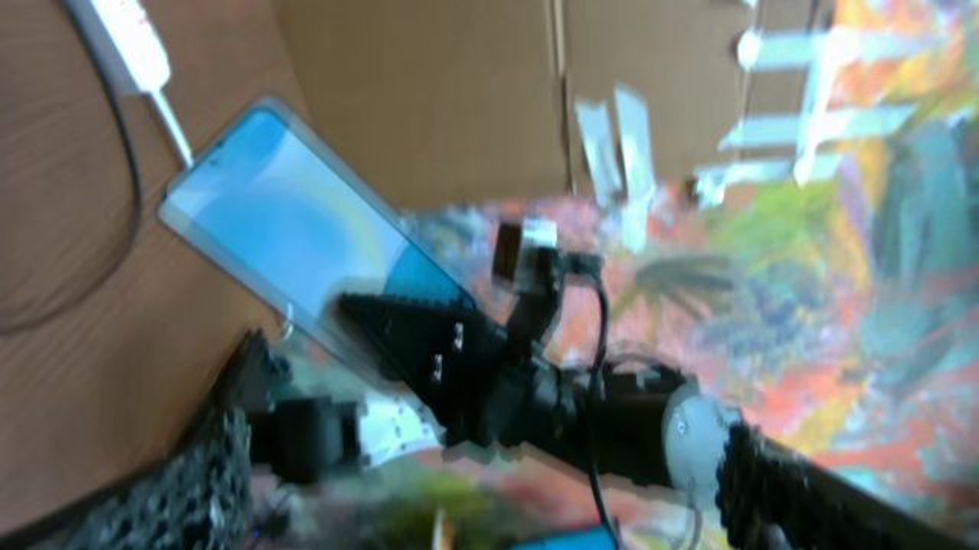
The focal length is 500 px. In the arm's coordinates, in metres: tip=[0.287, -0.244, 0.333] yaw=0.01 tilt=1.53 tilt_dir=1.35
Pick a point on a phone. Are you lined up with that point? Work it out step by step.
Phone: at (269, 205)
Going straight down, the gripper lands: left of the image
Error right in the image: about 0.026 m
Error up in the image: about 0.161 m
Image right, in the arm's axes = (cos(yaw), sin(yaw)) = (cos(0.01), sin(0.01)) = (1.000, 0.010)
Image up, in the arm's axes = (-sin(yaw), cos(yaw)) = (-0.010, 1.000)
Move = error right * image right + error up * image up = 0.026 * (1.000, 0.010) + 0.161 * (-0.010, 1.000) = (0.024, 0.161) m
New position = tip + move = (0.287, -0.244) + (0.024, 0.161) = (0.311, -0.083) m
Length of the move = sqrt(0.024^2 + 0.161^2) = 0.163 m
Lined up (within 0.02 m)? 0.163 >= 0.02, so no
